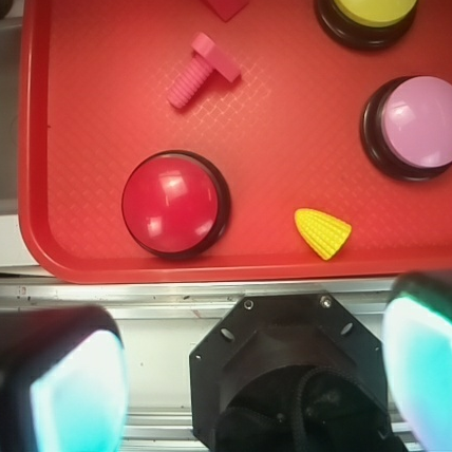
What would a ruler say the corn is, lengthwise?
A: 45 millimeters
B: 96 millimeters
A
is the corn over 50 millimeters wide
A: No
B: Yes
A
How far into the scene is the pink-topped round button, counting from the camera?
A: 141 millimeters
B: 506 millimeters
C: 268 millimeters
D: 75 millimeters
C
Estimate depth: the corn.
A: 271 millimeters
B: 593 millimeters
A
